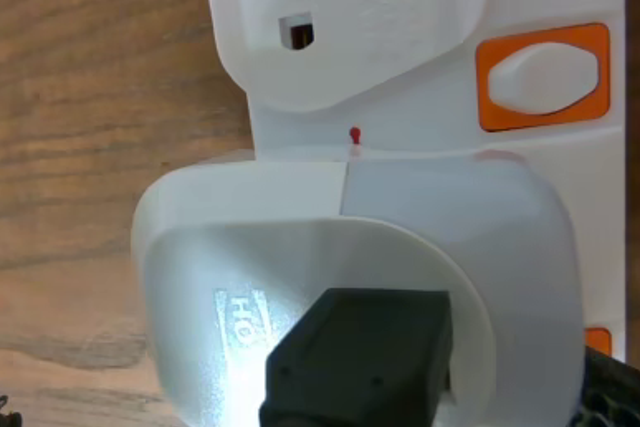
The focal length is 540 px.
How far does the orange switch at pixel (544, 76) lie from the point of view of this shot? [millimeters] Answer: It's 87 millimeters away.
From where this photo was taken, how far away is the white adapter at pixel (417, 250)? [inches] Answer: 3 inches.
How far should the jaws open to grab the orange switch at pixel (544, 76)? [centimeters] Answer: 2 centimeters wide.
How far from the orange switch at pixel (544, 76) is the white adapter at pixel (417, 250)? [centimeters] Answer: Somewhere around 4 centimeters.
